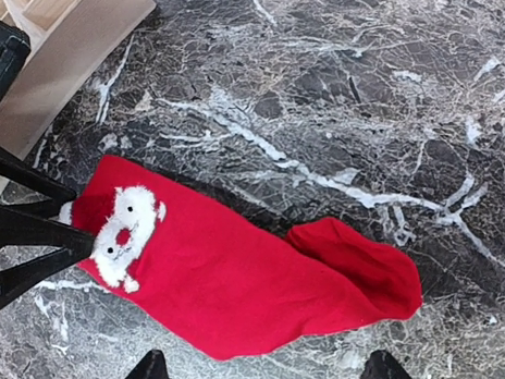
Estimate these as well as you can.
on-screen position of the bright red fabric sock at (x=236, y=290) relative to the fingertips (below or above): Above.
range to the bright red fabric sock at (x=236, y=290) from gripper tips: 108 millimeters.
